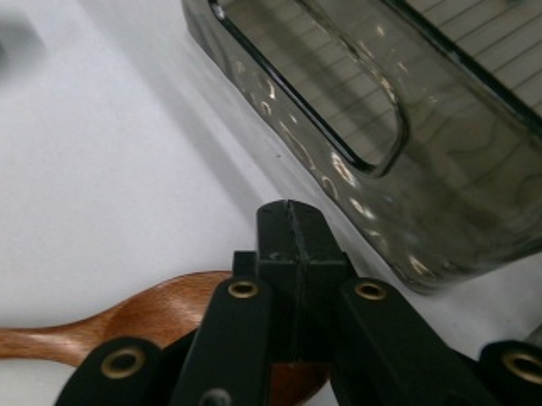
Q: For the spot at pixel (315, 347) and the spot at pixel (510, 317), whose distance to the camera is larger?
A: The spot at pixel (510, 317).
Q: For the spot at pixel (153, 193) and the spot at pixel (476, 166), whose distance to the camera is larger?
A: The spot at pixel (153, 193).
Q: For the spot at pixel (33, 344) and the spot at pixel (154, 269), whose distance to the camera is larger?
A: The spot at pixel (154, 269).
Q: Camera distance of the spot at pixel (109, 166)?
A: 13.6 centimeters.
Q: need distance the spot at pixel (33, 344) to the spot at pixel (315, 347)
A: 8.2 centimeters.
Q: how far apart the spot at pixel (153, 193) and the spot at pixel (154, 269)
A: 2.8 centimeters.
